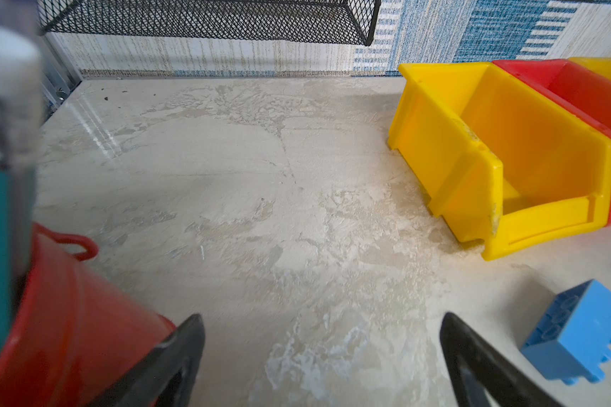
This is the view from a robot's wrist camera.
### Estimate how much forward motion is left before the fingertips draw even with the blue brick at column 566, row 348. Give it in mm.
Around 23 millimetres forward.

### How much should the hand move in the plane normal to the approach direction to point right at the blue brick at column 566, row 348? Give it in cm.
Go 14.4 centimetres to the right and 5.5 centimetres down.

